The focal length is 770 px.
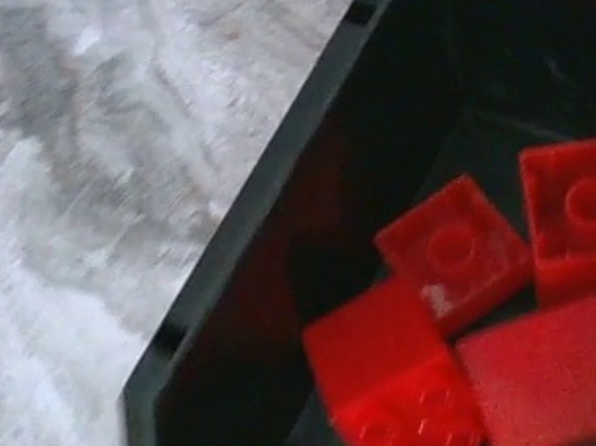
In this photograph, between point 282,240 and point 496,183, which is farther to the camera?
point 496,183

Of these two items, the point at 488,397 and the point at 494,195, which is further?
the point at 494,195

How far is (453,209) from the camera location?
0.717 ft

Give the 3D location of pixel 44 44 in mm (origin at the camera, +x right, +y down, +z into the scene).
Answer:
(-109, -77, 333)

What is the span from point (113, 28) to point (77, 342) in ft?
0.442

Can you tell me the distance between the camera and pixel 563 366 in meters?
0.181

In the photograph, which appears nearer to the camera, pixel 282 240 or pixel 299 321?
pixel 282 240

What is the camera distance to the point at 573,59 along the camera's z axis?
0.661ft

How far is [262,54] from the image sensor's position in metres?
0.294

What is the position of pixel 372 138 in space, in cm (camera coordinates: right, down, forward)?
(2.0, -2.2, 20.3)

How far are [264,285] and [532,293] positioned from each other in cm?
8.2

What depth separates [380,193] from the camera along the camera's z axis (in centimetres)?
21.9

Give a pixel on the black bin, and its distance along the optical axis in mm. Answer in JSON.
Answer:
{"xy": [244, 274], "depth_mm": 174}

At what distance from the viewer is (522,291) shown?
21.9 cm

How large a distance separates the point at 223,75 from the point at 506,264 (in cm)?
14.0

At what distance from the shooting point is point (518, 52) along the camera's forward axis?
210mm

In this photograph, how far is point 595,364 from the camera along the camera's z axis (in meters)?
0.179

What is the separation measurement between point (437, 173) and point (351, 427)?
9.2cm
